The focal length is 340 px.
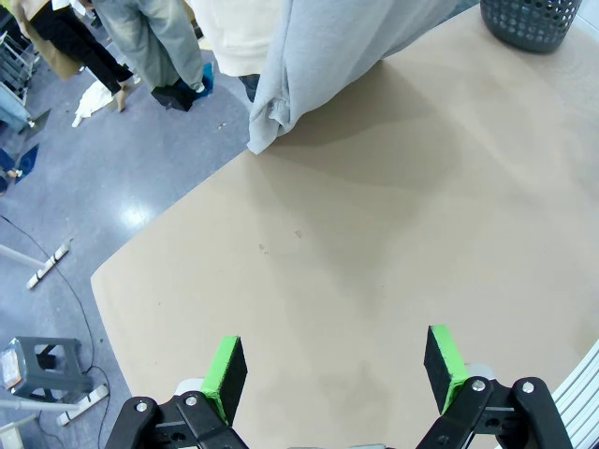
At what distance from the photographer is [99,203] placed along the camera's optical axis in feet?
5.876

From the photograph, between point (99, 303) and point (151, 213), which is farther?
point (151, 213)

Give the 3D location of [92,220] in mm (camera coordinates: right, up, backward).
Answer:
(-1224, 49, -1761)

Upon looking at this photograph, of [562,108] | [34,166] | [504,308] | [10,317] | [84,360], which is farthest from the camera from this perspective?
[34,166]

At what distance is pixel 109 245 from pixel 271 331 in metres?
1.575

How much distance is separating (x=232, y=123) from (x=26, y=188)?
75.04 inches

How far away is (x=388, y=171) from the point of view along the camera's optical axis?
47.8 cm

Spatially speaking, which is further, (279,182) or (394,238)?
(279,182)

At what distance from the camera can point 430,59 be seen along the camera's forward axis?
0.536 meters

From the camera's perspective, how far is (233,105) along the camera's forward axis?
181.3 cm

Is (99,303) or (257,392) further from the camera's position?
(99,303)

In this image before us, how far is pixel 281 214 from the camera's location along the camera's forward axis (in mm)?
497

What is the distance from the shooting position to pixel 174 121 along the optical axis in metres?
1.875

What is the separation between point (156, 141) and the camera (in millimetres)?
1847

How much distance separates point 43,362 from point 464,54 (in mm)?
2184

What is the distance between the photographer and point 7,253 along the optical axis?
144.7cm

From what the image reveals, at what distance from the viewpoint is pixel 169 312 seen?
48.7cm

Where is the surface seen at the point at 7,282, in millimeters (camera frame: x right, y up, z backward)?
(-2152, -404, -1821)

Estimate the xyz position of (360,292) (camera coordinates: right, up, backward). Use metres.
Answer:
(0.081, -0.083, -0.428)

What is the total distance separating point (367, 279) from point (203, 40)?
96.48 inches

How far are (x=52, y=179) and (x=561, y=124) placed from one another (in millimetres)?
2781

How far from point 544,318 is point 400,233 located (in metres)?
0.235

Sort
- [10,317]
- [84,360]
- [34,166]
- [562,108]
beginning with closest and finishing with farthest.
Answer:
1. [562,108]
2. [84,360]
3. [10,317]
4. [34,166]
